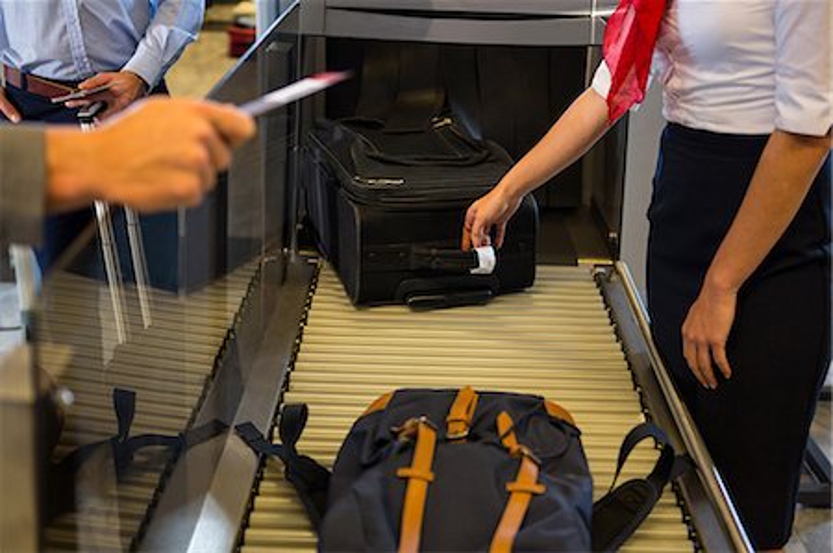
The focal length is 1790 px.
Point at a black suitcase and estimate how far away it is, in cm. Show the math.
Position in the image: (410, 213)
Opposite edges: (306, 156), (532, 282)
Size in the image = sqrt((532 - 306)^2 + (282 - 156)^2) = 259 px
Physical size ≈ 56.0 cm
Depth = focal length * physical size / size in the image = 1790 * 56.0 / 259 = 387.0 cm
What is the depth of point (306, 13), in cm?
424.8
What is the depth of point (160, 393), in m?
2.855
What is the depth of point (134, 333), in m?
2.793
